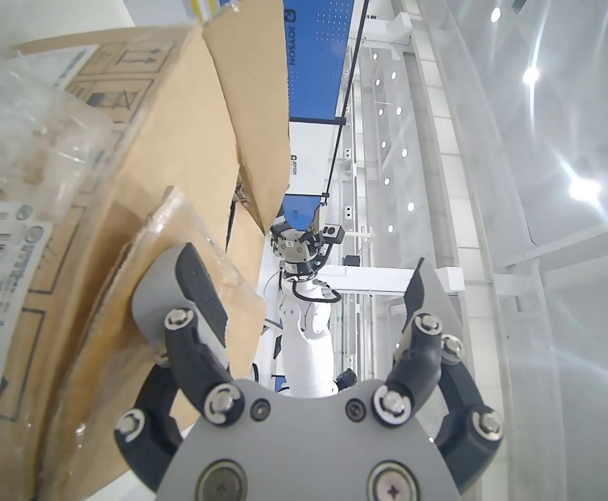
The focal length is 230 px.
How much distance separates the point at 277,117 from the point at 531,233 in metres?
5.664

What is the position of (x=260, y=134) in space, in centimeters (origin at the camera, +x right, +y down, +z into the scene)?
(-5.8, -13.7, 26.4)

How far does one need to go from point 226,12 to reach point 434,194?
21.496 ft

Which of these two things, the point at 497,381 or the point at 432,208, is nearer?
the point at 497,381

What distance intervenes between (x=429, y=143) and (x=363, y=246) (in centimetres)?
327.3

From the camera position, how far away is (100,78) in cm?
10.8

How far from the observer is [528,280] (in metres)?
4.151

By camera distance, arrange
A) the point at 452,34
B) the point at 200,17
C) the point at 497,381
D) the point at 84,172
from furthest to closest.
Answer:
the point at 452,34
the point at 497,381
the point at 200,17
the point at 84,172

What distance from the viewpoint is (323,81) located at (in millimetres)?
1993

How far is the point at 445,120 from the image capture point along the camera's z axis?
5523 mm

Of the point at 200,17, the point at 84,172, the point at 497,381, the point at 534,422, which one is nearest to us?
the point at 84,172

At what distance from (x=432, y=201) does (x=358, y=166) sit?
2.381m

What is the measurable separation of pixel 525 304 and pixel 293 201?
487.5cm

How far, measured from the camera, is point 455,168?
17.320 feet

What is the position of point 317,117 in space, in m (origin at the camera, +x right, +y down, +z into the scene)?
(0.083, -1.403, 2.352)

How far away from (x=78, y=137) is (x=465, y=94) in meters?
7.478

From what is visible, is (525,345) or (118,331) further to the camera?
(525,345)

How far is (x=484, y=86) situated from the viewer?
188.54 inches

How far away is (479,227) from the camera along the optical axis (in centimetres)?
496.9

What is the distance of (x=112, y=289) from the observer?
3.19 inches

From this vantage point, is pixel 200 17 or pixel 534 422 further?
pixel 534 422

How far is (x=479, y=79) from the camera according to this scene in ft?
15.999

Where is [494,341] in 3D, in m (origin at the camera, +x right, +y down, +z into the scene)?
(3.917, 1.926, 4.607)
